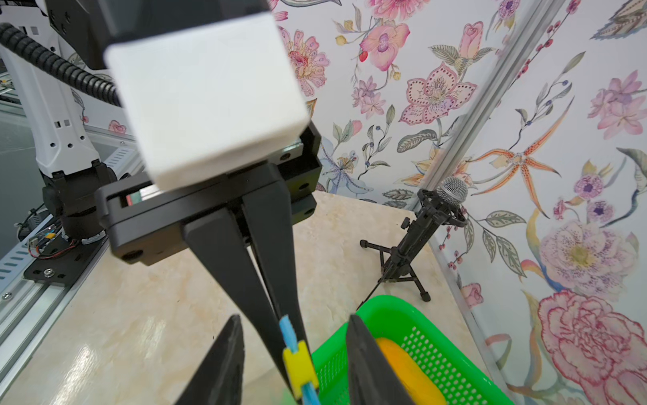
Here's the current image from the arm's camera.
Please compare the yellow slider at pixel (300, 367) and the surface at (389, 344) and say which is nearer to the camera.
the yellow slider at pixel (300, 367)
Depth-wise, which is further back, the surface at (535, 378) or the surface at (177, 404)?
the surface at (535, 378)
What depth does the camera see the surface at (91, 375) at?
34.1 centimeters
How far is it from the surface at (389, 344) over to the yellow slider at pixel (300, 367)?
38.0 centimeters
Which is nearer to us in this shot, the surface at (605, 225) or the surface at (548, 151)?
the surface at (605, 225)
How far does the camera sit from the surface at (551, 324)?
49.2 centimeters
